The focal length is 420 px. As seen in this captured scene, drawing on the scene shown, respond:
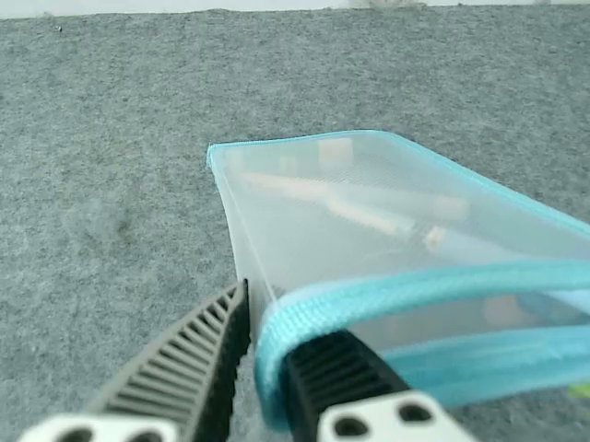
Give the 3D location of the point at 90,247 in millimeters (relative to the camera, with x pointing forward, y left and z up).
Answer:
(258, 125, -15)

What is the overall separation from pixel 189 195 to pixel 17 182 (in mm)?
122

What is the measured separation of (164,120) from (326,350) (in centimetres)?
27.0

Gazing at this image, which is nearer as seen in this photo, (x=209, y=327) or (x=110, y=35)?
(x=209, y=327)

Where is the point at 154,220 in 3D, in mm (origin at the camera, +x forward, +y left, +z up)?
(267, 89, 1)

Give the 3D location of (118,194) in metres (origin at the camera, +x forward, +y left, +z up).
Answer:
(0.280, 0.117, 0.019)

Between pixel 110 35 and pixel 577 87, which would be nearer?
pixel 577 87

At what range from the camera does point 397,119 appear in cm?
31.4

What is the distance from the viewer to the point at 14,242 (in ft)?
0.856

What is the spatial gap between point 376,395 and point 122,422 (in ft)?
0.153

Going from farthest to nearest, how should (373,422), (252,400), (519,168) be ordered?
(519,168)
(252,400)
(373,422)

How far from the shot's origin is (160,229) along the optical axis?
0.864 feet

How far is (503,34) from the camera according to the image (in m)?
0.368

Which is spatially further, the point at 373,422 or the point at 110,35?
the point at 110,35

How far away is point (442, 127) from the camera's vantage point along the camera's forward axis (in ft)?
1.012

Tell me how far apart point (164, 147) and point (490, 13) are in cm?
32.1

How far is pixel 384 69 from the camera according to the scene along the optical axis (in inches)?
13.66

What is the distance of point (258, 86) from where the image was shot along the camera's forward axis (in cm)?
33.9

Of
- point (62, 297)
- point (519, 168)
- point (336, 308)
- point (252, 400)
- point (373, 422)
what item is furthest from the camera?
point (519, 168)

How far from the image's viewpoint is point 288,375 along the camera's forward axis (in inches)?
3.72

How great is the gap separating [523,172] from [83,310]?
289 mm

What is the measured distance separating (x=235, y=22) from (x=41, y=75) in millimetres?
174

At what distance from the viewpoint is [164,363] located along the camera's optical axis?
9.1 cm
